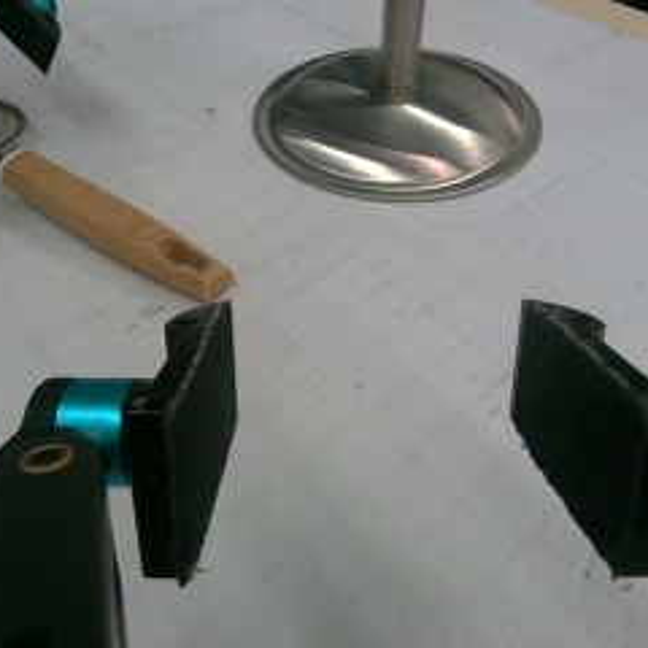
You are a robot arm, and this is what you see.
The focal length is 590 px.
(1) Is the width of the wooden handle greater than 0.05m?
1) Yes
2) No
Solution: 2
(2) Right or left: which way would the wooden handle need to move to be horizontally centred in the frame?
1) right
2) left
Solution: 1
